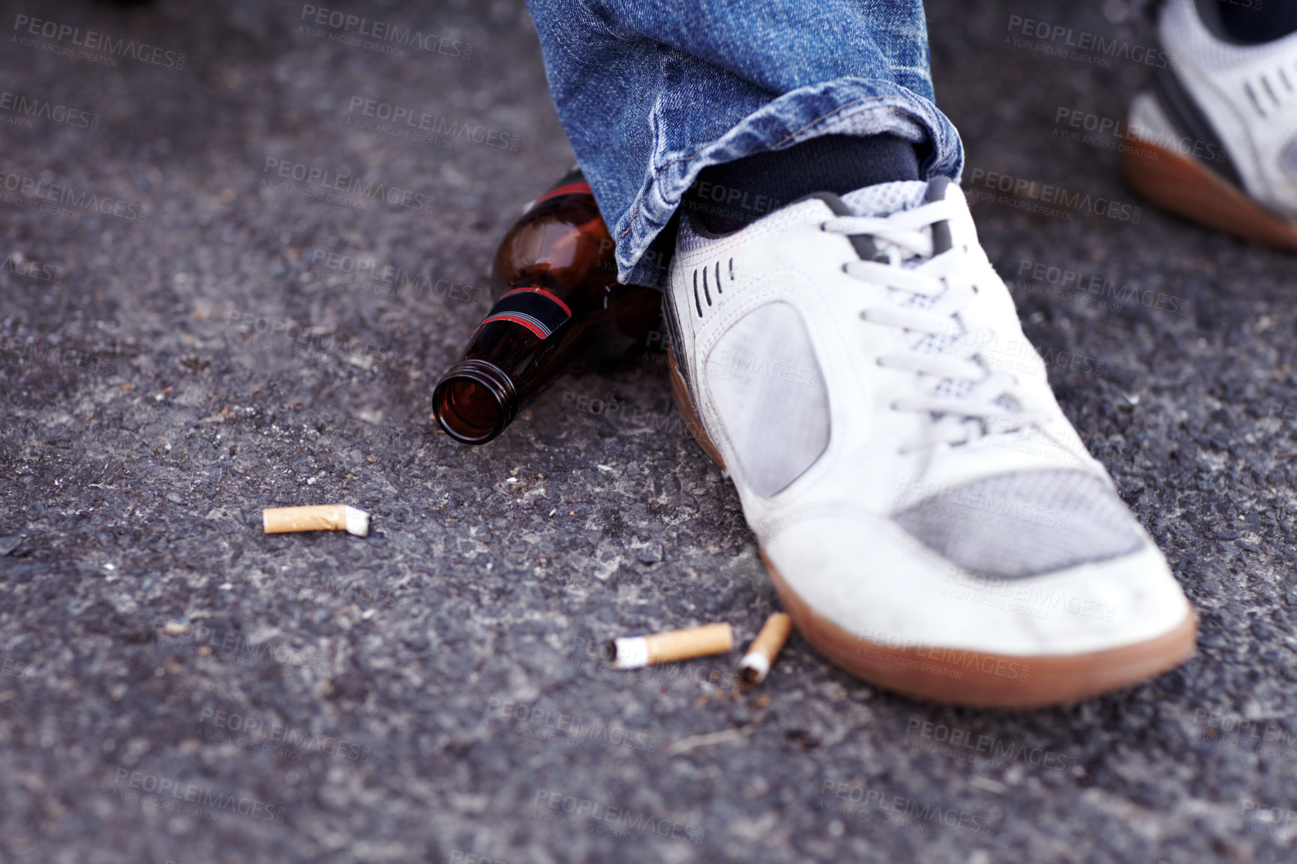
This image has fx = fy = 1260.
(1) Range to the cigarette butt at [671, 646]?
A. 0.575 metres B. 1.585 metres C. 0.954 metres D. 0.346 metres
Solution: D
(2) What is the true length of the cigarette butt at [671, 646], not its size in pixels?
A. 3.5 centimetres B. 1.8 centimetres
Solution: A
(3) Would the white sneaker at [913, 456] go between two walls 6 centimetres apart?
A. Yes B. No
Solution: B
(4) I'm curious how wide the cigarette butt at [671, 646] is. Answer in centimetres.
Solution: 0.8 centimetres
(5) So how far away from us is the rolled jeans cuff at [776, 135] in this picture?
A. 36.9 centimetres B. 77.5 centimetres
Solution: A
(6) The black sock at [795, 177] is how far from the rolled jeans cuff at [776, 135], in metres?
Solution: 0.018 metres
